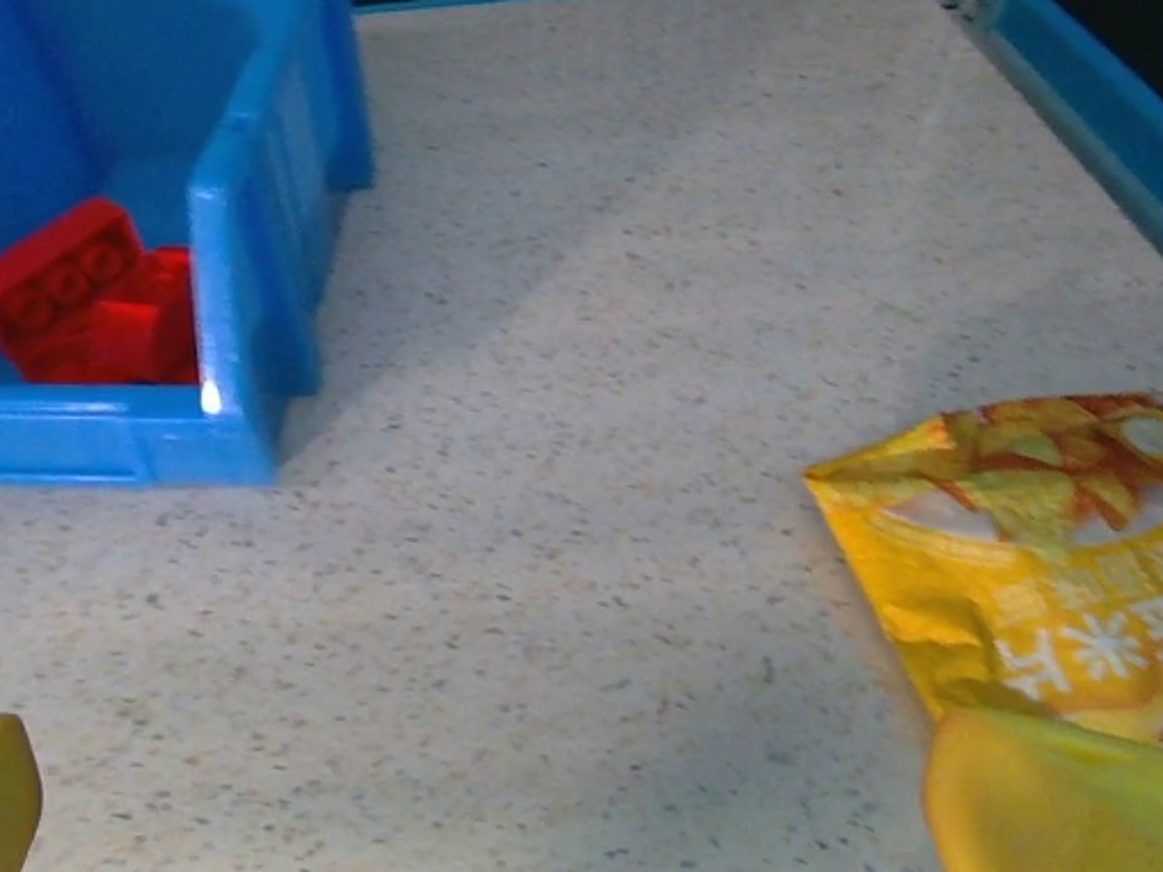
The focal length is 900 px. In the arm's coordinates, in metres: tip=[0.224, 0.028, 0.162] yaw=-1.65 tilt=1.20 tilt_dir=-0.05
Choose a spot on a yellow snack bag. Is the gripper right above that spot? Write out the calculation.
Yellow snack bag: at (1017, 534)
Spot straight below the gripper: below the picture
Gap right in the picture: about 0.143 m
Gap up in the picture: about 0.109 m
Picture right, in the arm's axes = (cos(yaw), sin(yaw)) = (cos(-1.65), sin(-1.65)) = (-0.079, -0.997)
Picture up, in the arm's axes = (-sin(yaw), cos(yaw)) = (0.997, -0.079)
Move = gap right * picture right + gap up * picture up = 0.143 * (-0.079, -0.997) + 0.109 * (0.997, -0.079) = (0.097, -0.151) m
New position = tip + move = (0.224, 0.028) + (0.097, -0.151) = (0.321, -0.123) m
Distance to move = sqrt(0.097^2 + (-0.151)^2) = 0.179 m
Lined up (within 0.02 m)? 0.179 >= 0.02, so no
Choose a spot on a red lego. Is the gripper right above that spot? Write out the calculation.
Red lego: at (85, 305)
Spot straight below the gripper: below the picture
Gap right in the picture: about -0.154 m
Gap up in the picture: about 0.224 m
Picture right, in the arm's axes = (cos(yaw), sin(yaw)) = (cos(-1.65), sin(-1.65)) = (-0.079, -0.997)
Picture up, in the arm's axes = (-sin(yaw), cos(yaw)) = (0.997, -0.079)
Move = gap right * picture right + gap up * picture up = -0.154 * (-0.079, -0.997) + 0.224 * (0.997, -0.079) = (0.235, 0.136) m
New position = tip + move = (0.224, 0.028) + (0.235, 0.136) = (0.459, 0.164) m
Distance to move = sqrt(0.235^2 + 0.136^2) = 0.272 m
Lined up (within 0.02 m)? 0.272 >= 0.02, so no
